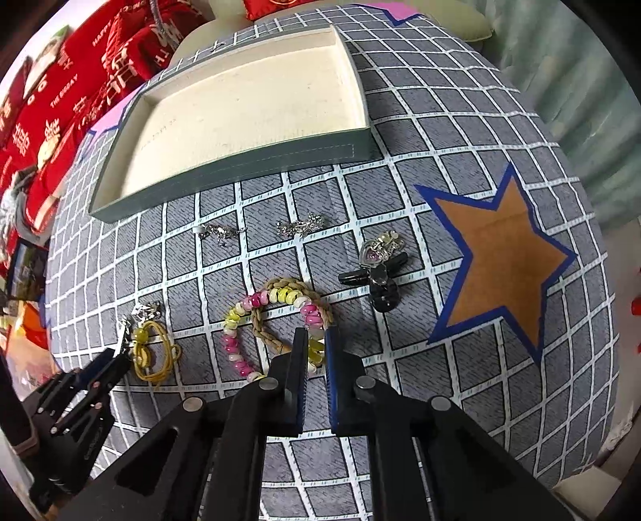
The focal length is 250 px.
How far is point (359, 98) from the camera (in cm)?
14.6
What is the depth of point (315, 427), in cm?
13.8
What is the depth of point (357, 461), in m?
0.128
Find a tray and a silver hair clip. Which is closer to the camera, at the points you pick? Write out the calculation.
Tray: at (272, 103), depth ≈ 19.2 cm
Silver hair clip: at (315, 223), depth ≈ 16.3 cm
Comparison: 16.3 < 19.2
Answer: silver hair clip
